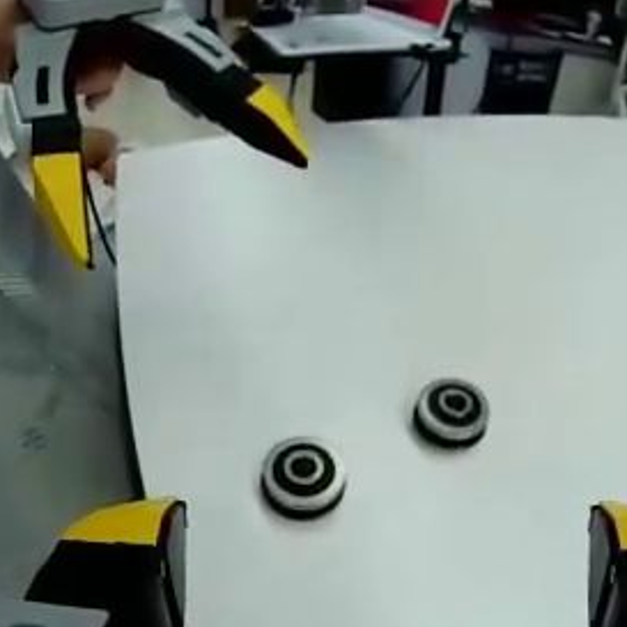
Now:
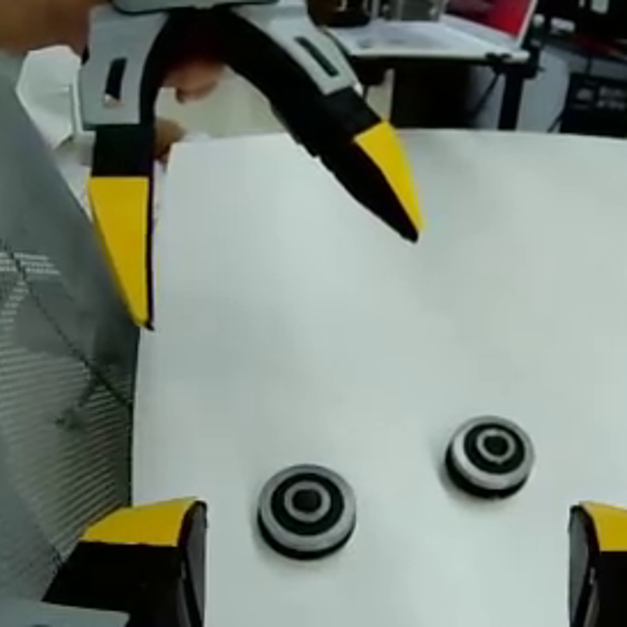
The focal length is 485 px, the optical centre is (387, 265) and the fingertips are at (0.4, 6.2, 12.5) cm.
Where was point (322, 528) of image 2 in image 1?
[318, 489]
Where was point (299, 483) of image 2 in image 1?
[295, 452]
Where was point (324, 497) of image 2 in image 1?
[318, 462]
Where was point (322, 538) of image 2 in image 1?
[319, 498]
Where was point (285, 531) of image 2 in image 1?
[286, 494]
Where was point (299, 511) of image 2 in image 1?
[297, 475]
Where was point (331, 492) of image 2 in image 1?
[323, 458]
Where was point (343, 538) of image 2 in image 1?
[337, 497]
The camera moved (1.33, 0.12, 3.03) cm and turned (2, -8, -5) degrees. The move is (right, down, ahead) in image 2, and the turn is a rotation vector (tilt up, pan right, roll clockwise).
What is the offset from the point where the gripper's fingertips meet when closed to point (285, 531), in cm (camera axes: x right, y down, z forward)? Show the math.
Same point in image 1: (286, 494)
Lens distortion: large, but it mostly cancels out here
Without the rotation = (286, 494) rotated by (-2, 8, 5) degrees = (334, 503)
Parallax in x = 334 - 285 = 49 px
Pixels from centre = 334 - 387 = -53 px
Depth = (focal length · move right - pixels from centre · move ahead) / parallax = (485 · 1.33 - (-53) · 3.03) / 49 = (645.05 - (-160.59)) / 49 = 805.64 / 49 = 16.4 cm
Right of the camera ≈ -3.9 cm
Down from the camera ≈ 10.3 cm
Offset = (right, down, depth) - fingertips = (-3.9, 10.3, 16.4) - (0.4, 6.2, 12.5) = (-4.3, 4.1, 3.9) cm
Would the fingertips close on that exact spot? no
